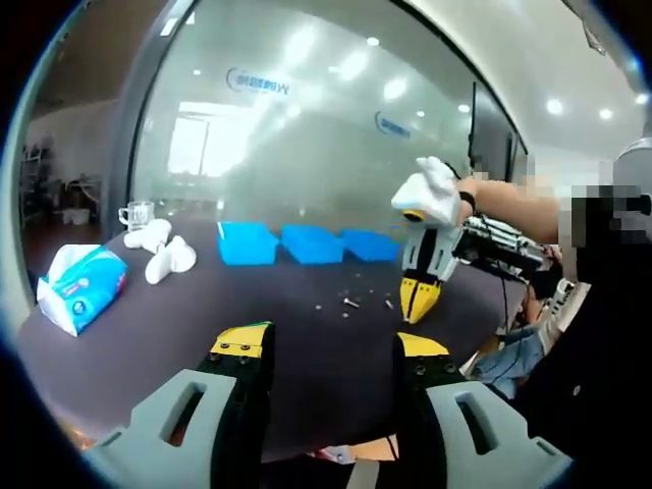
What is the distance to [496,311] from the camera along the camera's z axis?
347 millimetres

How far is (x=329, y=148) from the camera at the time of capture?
79.6cm

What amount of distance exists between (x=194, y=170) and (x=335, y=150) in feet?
1.762

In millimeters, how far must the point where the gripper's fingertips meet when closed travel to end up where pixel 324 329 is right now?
152

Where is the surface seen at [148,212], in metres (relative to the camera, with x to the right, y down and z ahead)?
(-0.476, -0.064, 0.407)

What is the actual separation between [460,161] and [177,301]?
1.600 meters

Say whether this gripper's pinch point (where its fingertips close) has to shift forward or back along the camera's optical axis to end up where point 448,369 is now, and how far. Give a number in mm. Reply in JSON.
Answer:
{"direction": "back", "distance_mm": 59}

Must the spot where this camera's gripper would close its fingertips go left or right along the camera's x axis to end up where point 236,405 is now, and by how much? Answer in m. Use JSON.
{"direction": "left", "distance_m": 0.028}

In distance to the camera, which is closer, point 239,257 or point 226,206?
point 239,257

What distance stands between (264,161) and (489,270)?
35.73 inches

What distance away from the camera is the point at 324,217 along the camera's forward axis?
0.869 metres

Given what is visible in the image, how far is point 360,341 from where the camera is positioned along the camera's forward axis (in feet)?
0.798

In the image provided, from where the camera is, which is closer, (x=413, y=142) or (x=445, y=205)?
(x=445, y=205)

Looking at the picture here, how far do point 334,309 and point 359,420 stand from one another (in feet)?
0.629

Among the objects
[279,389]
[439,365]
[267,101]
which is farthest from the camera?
[267,101]

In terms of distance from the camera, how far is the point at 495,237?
0.709 metres

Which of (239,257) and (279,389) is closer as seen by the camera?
(279,389)

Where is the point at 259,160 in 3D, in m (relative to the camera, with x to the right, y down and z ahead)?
(-0.253, -0.267, 0.690)

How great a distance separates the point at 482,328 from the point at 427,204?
0.260 m

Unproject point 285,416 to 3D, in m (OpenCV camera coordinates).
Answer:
(-0.037, 0.142, 0.125)

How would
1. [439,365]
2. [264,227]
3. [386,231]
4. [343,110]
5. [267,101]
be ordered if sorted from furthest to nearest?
[386,231] > [343,110] > [267,101] > [264,227] > [439,365]

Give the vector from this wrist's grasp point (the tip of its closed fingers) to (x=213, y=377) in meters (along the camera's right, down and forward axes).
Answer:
(-0.041, 0.001, -0.066)

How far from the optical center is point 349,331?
263 mm

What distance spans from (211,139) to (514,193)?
815mm

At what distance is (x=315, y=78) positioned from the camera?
67.9 cm

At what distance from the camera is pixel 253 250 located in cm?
40.9

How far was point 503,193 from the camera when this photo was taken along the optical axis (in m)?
0.251
